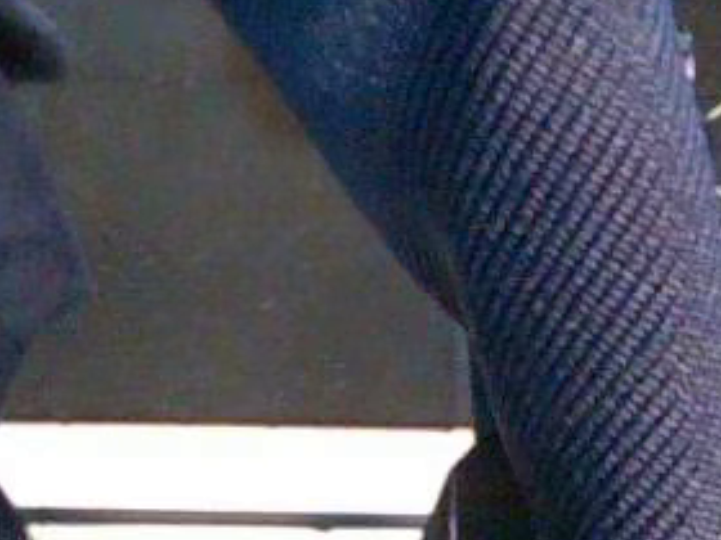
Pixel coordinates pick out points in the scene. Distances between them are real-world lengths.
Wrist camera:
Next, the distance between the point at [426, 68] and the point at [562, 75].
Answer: 0.9cm
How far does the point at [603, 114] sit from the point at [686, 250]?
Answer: 1.0cm
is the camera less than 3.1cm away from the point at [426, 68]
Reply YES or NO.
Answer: NO
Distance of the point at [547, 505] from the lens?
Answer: 6.7cm
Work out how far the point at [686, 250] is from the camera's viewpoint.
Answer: 6.5cm
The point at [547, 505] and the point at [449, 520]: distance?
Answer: 1.6cm
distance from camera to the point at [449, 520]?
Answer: 8.1cm
